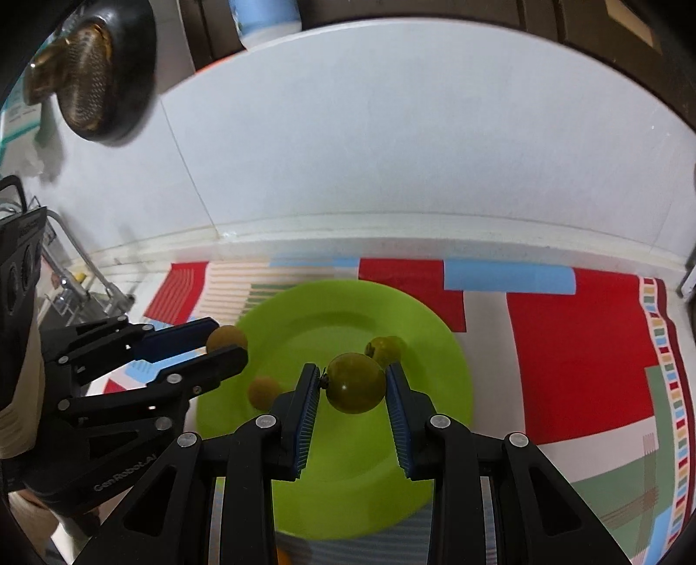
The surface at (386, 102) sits 16.9 centimeters from the camera.
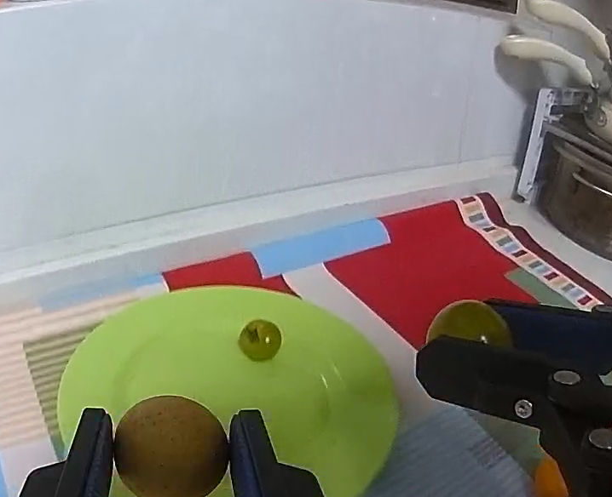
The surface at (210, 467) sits 11.0 centimeters from the camera.
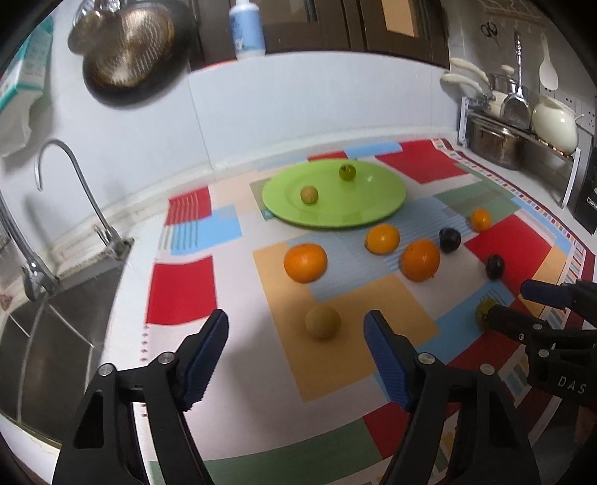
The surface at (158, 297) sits 22.1 centimeters from the camera.
